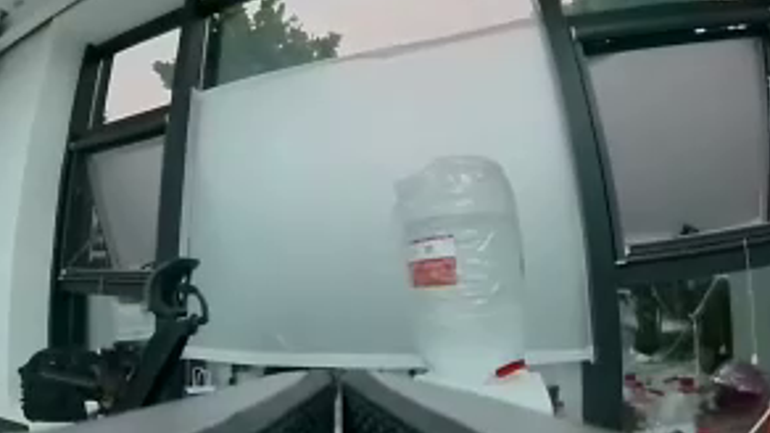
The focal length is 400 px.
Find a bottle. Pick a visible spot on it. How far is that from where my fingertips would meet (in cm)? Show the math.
Where the fingertips would meet: pixel (312, 359), depth ≈ 10.7 cm
Bottle: pixel (460, 257), depth ≈ 73.9 cm
Forward = object depth - fingertip depth = 73.9 - 10.7 = 63.2 cm
Right of the fingertips ≈ 24.4 cm
Down from the fingertips ≈ 11.1 cm
Straight-line distance = √(forward² + right² + down²) = √(63.2² + 24.4² + 11.1²) = 68.6 cm
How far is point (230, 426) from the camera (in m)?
0.074
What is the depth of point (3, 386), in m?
1.607
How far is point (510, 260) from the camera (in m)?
0.739
